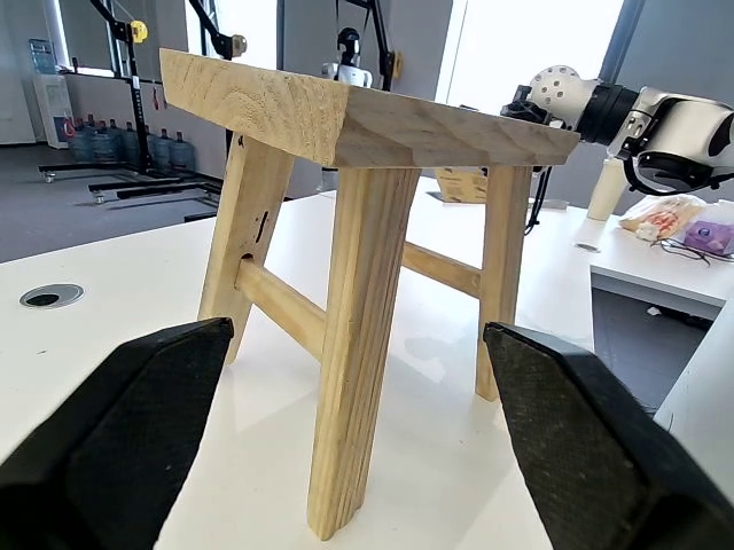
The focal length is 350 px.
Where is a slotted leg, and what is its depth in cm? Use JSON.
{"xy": [508, 188], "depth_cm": 24.5}
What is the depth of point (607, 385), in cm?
6.2
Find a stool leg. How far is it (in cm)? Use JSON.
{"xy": [373, 197], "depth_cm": 13.6}
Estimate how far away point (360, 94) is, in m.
0.106
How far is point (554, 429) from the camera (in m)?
0.066
